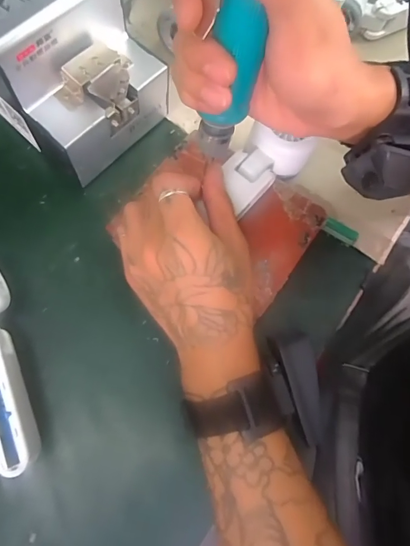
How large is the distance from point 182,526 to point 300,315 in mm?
183

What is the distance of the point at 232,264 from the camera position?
0.900 ft

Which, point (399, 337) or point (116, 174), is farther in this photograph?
point (399, 337)

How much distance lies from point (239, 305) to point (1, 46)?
0.815 feet

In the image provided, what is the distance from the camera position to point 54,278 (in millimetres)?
356

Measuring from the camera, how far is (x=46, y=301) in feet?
1.162

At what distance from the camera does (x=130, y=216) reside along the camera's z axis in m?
0.294

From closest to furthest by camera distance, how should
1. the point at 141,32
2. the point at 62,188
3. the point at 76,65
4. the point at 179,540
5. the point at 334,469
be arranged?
the point at 76,65 → the point at 179,540 → the point at 62,188 → the point at 141,32 → the point at 334,469

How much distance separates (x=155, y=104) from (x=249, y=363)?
0.253 metres

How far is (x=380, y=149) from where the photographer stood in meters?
0.251

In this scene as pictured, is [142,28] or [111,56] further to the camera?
[142,28]

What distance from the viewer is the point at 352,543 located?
0.435 meters

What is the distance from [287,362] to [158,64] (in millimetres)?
269

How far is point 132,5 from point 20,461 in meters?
0.488

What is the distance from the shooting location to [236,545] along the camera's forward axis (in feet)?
0.890

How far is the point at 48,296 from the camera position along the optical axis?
35.5 centimetres

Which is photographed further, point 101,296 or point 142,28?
point 142,28

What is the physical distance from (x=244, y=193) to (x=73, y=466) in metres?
0.253

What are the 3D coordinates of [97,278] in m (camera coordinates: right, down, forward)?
(-0.099, 0.002, 0.359)

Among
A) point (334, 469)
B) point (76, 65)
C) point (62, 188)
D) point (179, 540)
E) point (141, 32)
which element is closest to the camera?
point (76, 65)

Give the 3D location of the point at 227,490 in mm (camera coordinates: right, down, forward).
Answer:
(11, 128, 275)

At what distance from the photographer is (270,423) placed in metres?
0.282

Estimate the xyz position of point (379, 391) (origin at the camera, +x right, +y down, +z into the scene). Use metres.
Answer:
(0.181, 0.118, 0.475)
